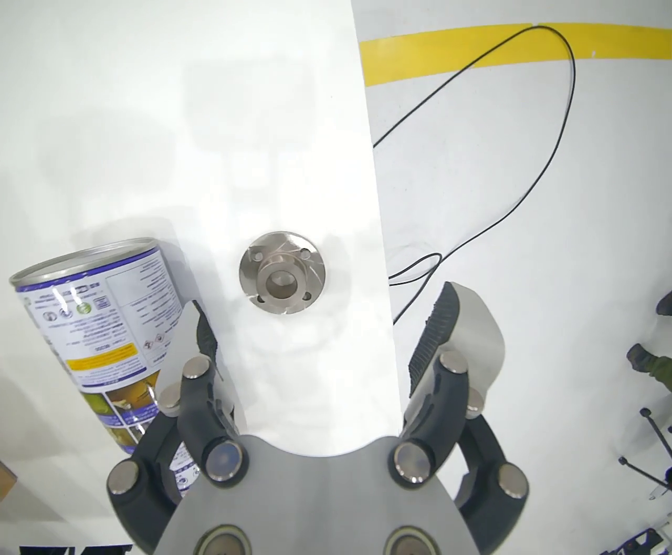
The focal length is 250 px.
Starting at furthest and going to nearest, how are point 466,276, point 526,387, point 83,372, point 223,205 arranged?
1. point 526,387
2. point 466,276
3. point 223,205
4. point 83,372

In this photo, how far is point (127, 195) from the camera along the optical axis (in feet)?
0.46

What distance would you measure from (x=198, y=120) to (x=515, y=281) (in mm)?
1030

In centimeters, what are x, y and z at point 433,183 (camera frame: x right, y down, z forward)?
(28.5, -26.7, 72.0)

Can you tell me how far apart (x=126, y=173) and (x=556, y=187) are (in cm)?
106.5

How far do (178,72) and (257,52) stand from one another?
0.04 m

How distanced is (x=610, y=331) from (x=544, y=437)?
2.027 feet

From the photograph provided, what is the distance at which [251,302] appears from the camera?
17.7 centimetres

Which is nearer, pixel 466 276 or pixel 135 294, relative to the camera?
pixel 135 294

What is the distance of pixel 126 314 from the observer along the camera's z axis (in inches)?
4.45

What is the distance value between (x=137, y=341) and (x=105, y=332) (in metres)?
0.01

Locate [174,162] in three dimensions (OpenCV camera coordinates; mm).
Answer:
(-90, -64, 138)

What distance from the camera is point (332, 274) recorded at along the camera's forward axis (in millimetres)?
177

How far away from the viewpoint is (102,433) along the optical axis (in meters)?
0.21

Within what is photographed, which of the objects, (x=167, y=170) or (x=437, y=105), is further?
(x=437, y=105)

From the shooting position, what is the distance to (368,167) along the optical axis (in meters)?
0.15

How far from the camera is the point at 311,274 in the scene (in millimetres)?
160

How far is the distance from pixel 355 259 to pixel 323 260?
0.071 feet

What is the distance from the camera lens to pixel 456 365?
79mm

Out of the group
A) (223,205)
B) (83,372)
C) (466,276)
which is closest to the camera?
(83,372)

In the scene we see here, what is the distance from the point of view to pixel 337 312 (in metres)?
0.19

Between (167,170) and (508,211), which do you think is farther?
(508,211)

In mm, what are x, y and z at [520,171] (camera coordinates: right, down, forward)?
(561, -318, 737)
